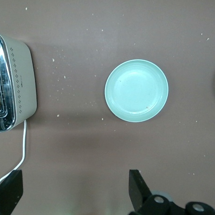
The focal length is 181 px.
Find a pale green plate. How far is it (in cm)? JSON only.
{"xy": [137, 90], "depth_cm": 58.1}
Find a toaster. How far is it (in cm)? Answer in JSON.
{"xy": [20, 79], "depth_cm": 47.6}
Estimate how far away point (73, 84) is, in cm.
59.5
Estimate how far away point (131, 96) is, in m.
0.59
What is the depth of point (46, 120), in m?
0.62
